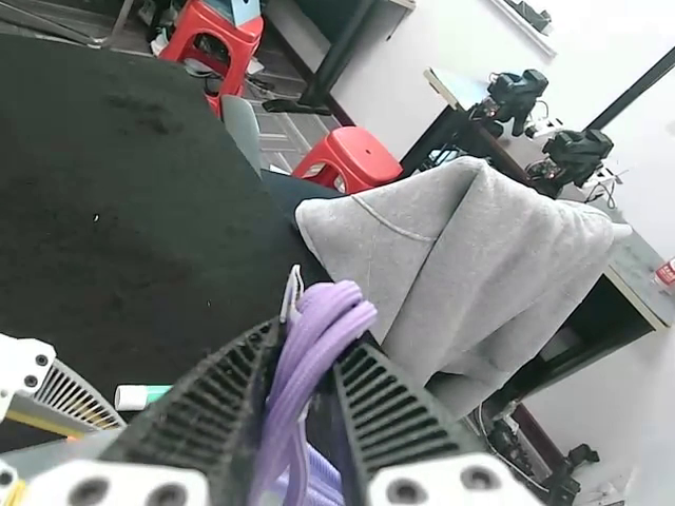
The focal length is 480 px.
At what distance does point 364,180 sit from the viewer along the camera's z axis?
165.3 cm

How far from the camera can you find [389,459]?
8.7cm

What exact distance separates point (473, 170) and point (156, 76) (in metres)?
0.484

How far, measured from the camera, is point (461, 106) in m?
1.489

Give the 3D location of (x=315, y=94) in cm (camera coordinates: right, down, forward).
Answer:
(-8.3, -81.8, 255.3)

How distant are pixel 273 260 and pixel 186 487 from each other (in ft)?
1.729

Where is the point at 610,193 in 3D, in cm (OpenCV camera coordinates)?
(92.6, -18.0, 159.7)

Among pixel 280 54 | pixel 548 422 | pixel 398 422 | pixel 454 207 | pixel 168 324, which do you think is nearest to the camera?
pixel 398 422

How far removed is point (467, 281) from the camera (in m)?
0.636

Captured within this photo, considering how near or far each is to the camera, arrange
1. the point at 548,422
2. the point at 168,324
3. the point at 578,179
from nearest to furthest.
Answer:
the point at 168,324 < the point at 578,179 < the point at 548,422

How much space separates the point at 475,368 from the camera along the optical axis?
0.857 m

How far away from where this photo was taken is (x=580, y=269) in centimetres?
71.1

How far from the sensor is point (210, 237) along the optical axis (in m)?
0.567

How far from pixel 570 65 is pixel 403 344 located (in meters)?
1.759

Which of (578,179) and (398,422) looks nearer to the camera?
(398,422)

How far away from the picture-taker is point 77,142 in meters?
0.554

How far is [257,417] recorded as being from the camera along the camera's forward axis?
0.107 m

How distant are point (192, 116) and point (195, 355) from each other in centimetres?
38.9

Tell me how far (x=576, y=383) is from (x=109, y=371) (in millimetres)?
1762

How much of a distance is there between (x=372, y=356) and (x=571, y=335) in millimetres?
1773

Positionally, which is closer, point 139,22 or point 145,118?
point 145,118

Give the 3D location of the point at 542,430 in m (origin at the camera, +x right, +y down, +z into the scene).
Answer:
(0.796, 0.690, 1.811)
